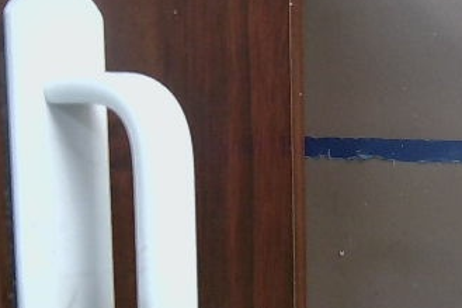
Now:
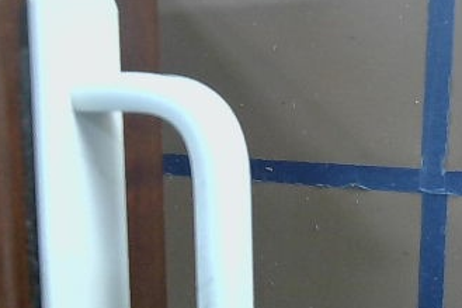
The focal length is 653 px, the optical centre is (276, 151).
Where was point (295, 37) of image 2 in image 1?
out of view
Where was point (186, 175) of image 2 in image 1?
[411, 161]
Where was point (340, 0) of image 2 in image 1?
out of view
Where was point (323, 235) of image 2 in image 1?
out of view
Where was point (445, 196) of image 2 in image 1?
out of view
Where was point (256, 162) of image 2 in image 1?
out of view
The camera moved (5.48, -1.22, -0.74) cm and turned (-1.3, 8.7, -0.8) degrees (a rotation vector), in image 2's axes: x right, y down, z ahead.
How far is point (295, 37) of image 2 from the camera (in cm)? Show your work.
Match in image 1: out of view, so can't triangulate
Depth by eye: about 26.9 cm
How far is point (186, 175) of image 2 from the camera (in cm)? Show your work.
Match in image 1: (411, 161)
Lens distortion: small
Without the rotation = (411, 161) rotated by (1.3, -8.7, 0.8) degrees = (310, 147)
Parallax in x = 310 - 186 = 124 px
Pixels from centre = 310 - 276 = 34 px
Depth = (focal length * move right - pixels from centre * move ahead) / parallax = (653 * 5.48 - 34 * (-0.74)) / 124 = (3578.44 - (-25.16)) / 124 = 3603.6 / 124 = 29.1 cm
